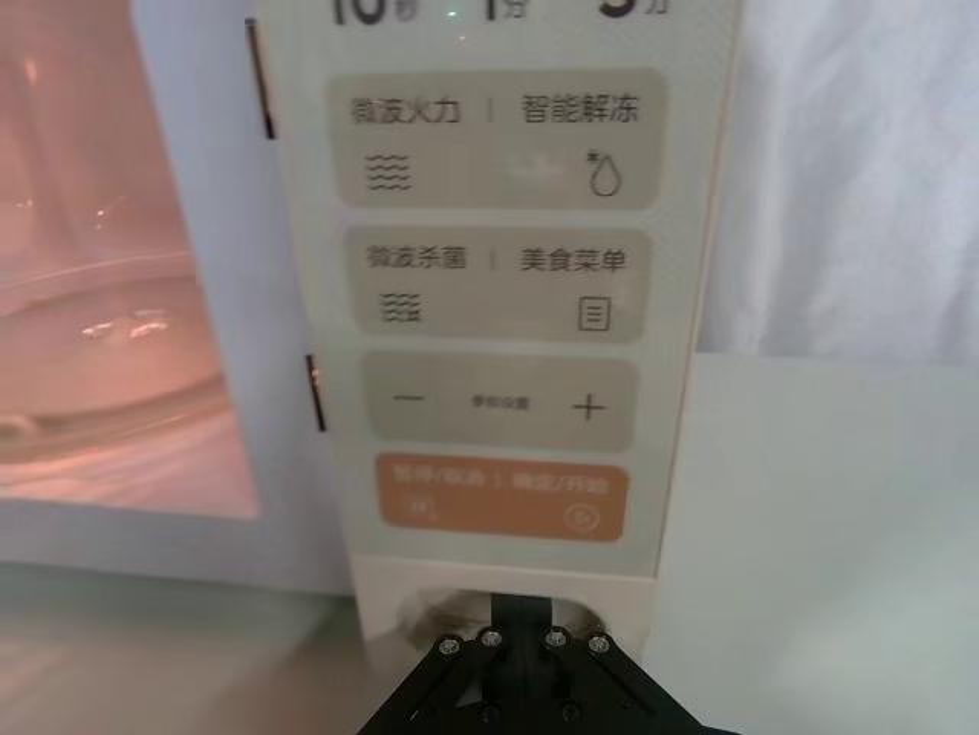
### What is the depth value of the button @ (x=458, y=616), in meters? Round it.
Roughly 0.17m.

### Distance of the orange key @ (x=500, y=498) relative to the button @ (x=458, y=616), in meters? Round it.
Roughly 0.05m.

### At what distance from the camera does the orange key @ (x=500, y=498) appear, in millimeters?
Roughly 143mm.

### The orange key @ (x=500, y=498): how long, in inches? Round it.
Roughly 2in.

